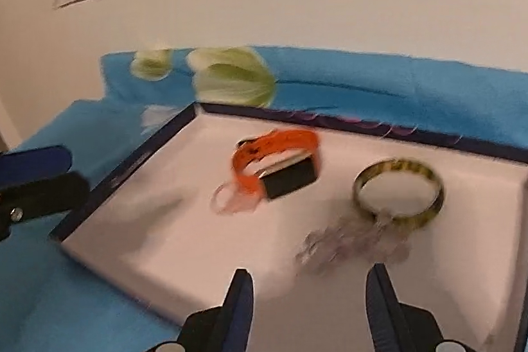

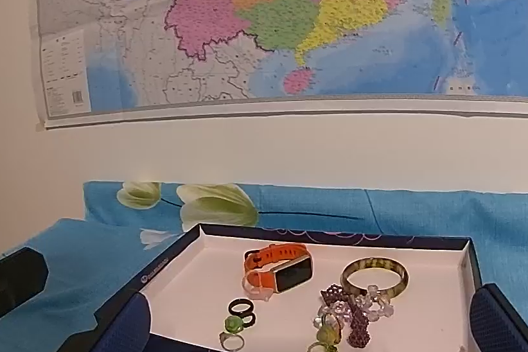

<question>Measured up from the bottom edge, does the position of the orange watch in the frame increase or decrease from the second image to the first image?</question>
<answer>Increase.</answer>
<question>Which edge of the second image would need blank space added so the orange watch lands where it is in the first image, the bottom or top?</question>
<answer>Bottom.</answer>
